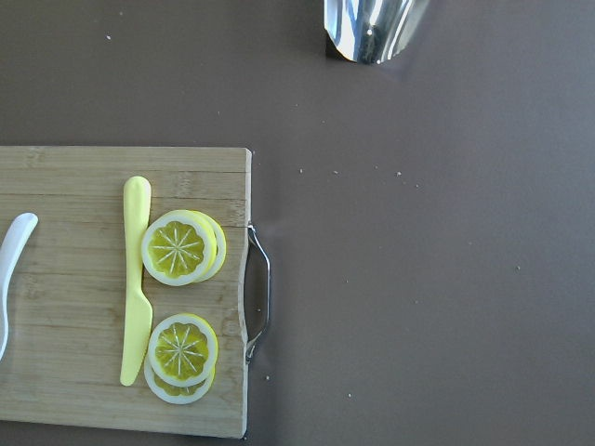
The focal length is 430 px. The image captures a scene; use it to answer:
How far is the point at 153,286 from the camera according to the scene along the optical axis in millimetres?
365

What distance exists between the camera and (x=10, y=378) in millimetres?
372

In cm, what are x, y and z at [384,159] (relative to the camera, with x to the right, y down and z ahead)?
(7.5, -5.5, 37.7)

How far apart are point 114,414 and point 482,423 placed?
12.10 inches

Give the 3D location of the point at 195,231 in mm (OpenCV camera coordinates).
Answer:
(-82, 8, 341)

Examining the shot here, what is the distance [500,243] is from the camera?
36.3 centimetres

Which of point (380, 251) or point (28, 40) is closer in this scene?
point (380, 251)

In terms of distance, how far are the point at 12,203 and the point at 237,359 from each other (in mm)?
247

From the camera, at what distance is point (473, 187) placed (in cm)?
36.8

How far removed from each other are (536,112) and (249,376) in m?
0.337

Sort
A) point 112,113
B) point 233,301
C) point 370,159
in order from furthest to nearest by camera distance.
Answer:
point 112,113 > point 370,159 > point 233,301

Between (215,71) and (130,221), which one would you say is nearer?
(130,221)

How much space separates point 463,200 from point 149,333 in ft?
0.943

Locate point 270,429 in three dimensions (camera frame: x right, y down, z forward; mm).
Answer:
(-25, 181, 373)

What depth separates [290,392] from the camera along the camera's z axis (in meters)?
0.373

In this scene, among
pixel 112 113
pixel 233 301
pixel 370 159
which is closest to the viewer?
pixel 233 301

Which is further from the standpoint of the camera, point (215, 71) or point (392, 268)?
point (215, 71)

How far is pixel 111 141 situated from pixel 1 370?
0.224 meters

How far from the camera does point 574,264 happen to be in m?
0.356

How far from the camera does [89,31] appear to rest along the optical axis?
1.360 ft

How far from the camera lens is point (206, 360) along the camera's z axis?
0.340m

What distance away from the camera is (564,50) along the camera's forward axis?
36.9 centimetres

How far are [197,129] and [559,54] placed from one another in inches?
12.81
